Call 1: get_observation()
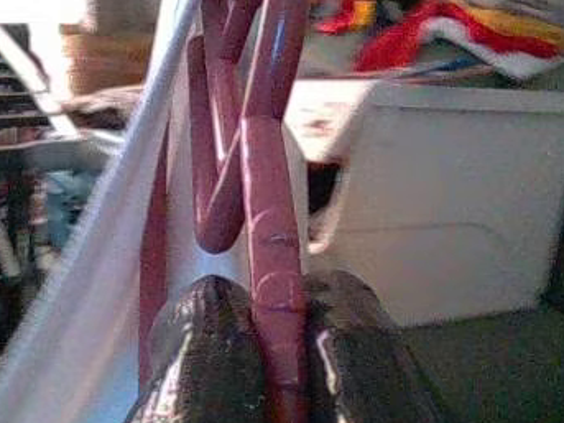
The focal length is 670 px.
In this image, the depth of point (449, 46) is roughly 1070 mm.
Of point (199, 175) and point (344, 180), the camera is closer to point (199, 175).
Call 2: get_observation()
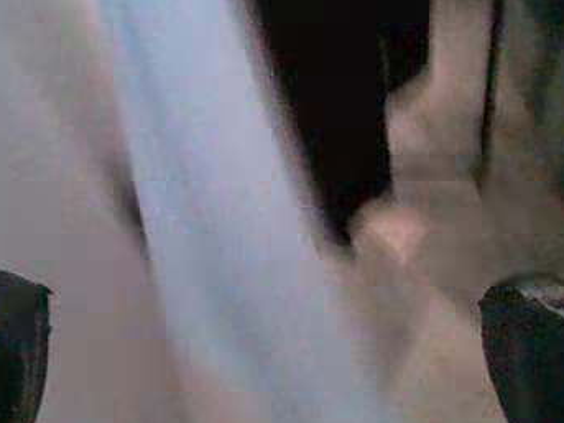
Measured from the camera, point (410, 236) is 911 mm away.
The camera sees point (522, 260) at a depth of 854 mm.
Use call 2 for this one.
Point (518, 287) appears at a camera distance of 95 mm.
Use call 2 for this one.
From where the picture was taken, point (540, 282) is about 96 mm away.
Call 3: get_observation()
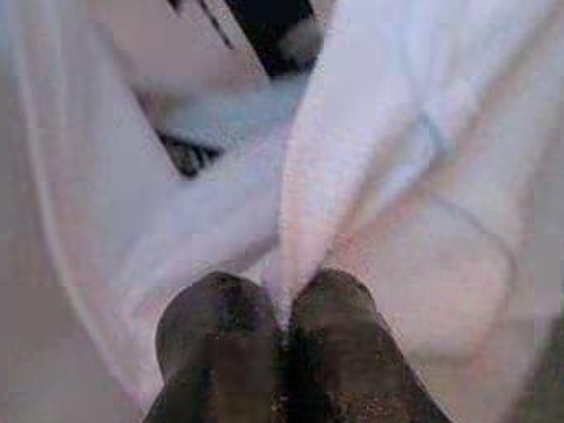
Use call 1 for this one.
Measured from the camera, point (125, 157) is 166 mm away.
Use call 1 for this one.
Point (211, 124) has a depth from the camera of 139 mm.
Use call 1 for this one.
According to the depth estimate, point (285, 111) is 104 mm from the camera.
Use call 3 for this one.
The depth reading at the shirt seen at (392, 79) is 107 mm.
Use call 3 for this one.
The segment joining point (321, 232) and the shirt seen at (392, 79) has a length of 30 mm.
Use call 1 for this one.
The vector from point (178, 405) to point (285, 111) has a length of 55 mm.
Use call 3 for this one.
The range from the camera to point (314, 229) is 92 mm.
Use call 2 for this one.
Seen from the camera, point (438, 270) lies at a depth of 871 mm.
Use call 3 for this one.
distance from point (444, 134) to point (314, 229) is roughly 35 mm
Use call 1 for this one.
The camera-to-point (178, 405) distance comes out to 62 mm.
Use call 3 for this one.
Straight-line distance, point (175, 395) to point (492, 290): 82 mm.
